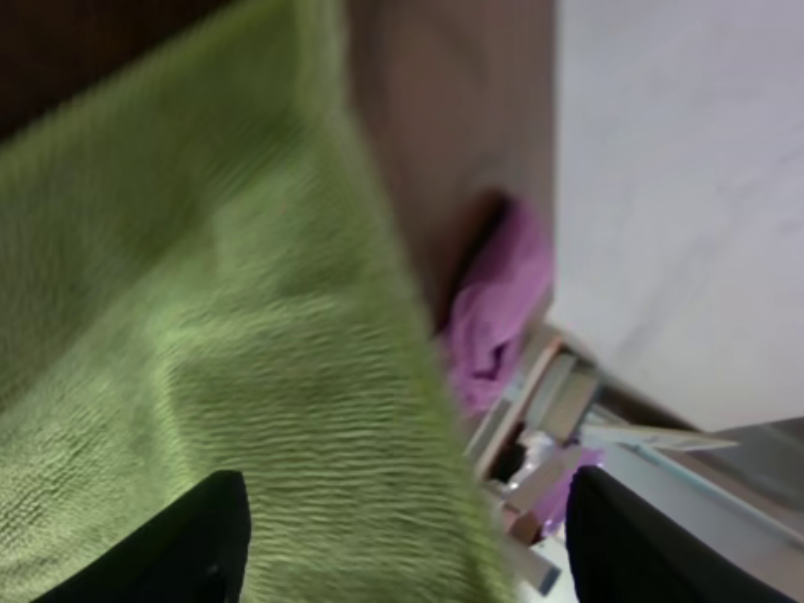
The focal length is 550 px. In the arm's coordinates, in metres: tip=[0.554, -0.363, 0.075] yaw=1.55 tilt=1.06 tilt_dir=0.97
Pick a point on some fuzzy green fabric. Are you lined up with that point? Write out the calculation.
Fuzzy green fabric: pixel (143, 317)
Going straight down, the gripper lands at: (116, 301)
Gap right in the picture: about 0.003 m
Gap up in the picture: about -0.008 m
Picture right, in the arm's axes = (cos(yaw), sin(yaw)) = (cos(1.55), sin(1.55)) = (0.021, 1.000)
Picture up, in the arm's axes = (-sin(yaw), cos(yaw)) = (-1.000, 0.021)
Move = gap right * picture right + gap up * picture up = 0.003 * (0.021, 1.000) + (-0.008) * (-1.000, 0.021) = (0.008, 0.003) m
Goal = tip + move = (0.554, -0.363) + (0.008, 0.003) = (0.562, -0.360) m
Length of the move = sqrt(0.008^2 + 0.003^2) = 0.009 m
Lined up (within 0.02 m)? 0.009 < 0.02, so yes
